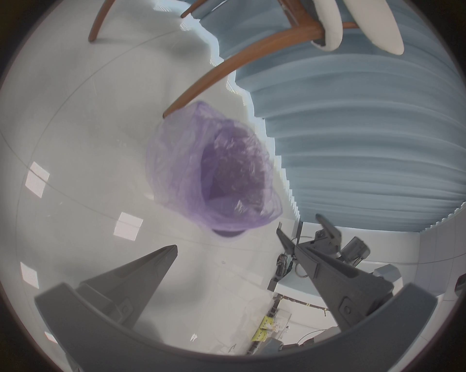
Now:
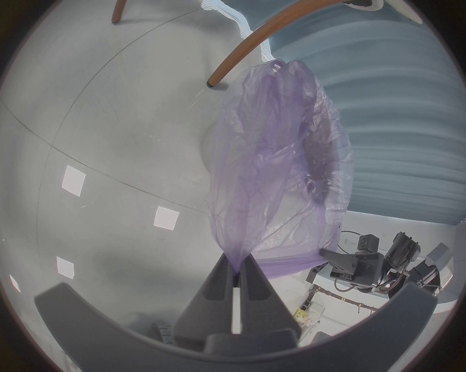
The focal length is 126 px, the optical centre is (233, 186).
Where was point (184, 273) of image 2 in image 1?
hidden
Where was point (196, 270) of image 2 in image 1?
hidden
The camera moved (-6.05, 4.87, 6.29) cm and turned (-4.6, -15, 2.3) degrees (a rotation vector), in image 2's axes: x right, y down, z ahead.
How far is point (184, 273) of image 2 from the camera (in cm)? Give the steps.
Same point in image 1: hidden, so can't triangulate
Estimated depth ≈ 28.9 cm
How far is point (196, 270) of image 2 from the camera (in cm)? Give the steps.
Same point in image 1: hidden, so can't triangulate
Estimated depth ≈ 31.1 cm
